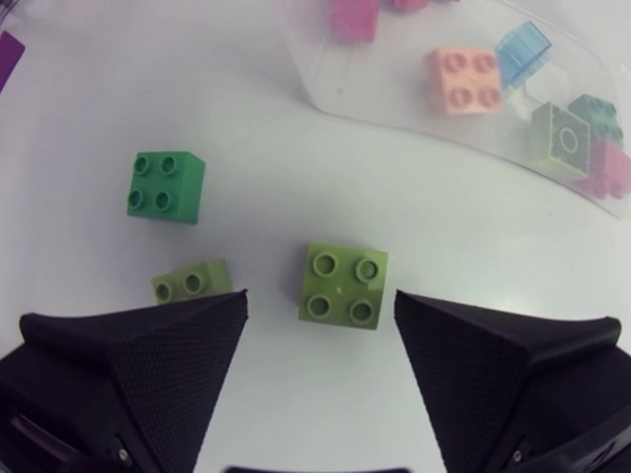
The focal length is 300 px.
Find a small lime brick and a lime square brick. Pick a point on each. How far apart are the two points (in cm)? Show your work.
Small lime brick: pixel (191, 281), depth ≈ 11.6 cm
Lime square brick: pixel (343, 284), depth ≈ 11.2 cm
Gap in the image plane ≈ 6.4 cm
Depth gap = 11.6 − 11.2 = 0.4 cm
Total distance = √(gap in the image plane² + depth gap²) = √(6.4² + 0.4²) = 6.4 cm
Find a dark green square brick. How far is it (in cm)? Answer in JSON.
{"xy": [166, 187], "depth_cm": 12.0}
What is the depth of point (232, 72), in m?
0.145
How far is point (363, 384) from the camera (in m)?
0.126
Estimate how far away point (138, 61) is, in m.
0.150
